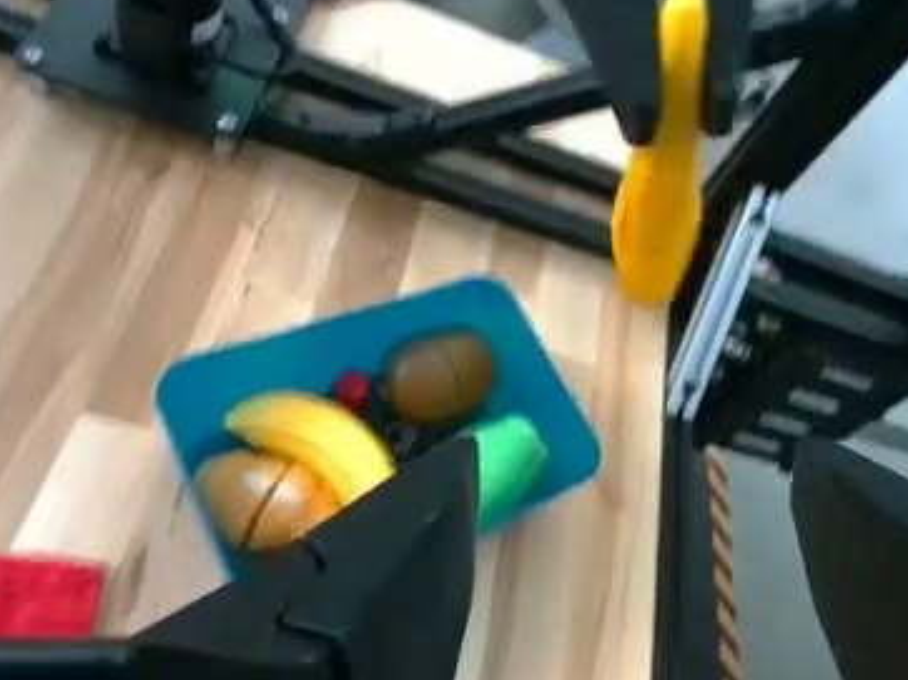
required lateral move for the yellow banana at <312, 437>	Left
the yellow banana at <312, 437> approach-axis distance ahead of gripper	25.5 centimetres
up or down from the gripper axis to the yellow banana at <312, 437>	Down
